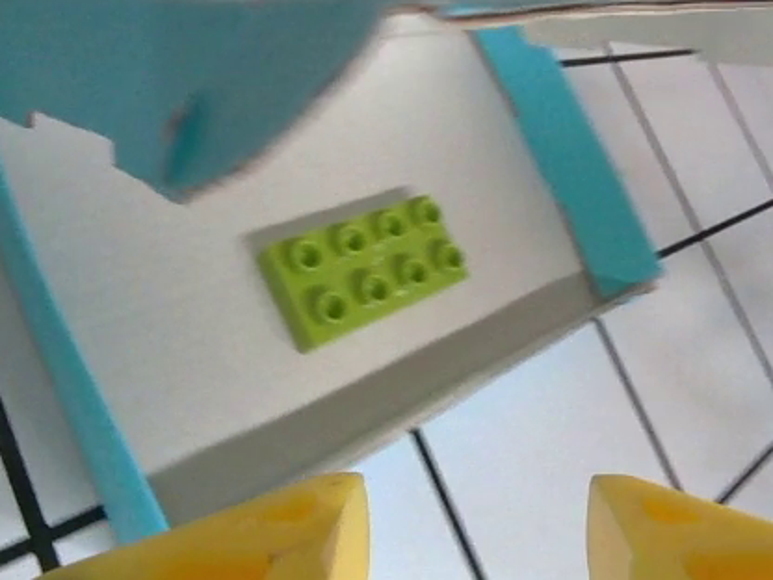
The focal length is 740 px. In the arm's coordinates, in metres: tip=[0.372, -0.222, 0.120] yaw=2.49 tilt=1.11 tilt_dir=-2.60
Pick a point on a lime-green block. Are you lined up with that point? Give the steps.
Lime-green block: pixel (368, 266)
Spot straight below the gripper: (187, 578)
Offset right in the image ~ 0.036 m
Offset up in the image ~ 0.090 m
Image right, in the arm's axes = (cos(yaw), sin(yaw)) = (cos(2.49), sin(2.49)) = (-0.795, 0.606)
Image up, in the arm's axes = (-sin(yaw), cos(yaw)) = (-0.606, -0.795)
Move = offset right * image right + offset up * image up = 0.036 * (-0.795, 0.606) + 0.090 * (-0.606, -0.795) = (-0.083, -0.050) m
Target = tip + move = (0.372, -0.222) + (-0.083, -0.050) = (0.289, -0.272) m
Distance to move = sqrt((-0.083)**2 + (-0.050)**2) = 0.097 m
Lined up (within 0.02 m)? 0.097 >= 0.02, so no
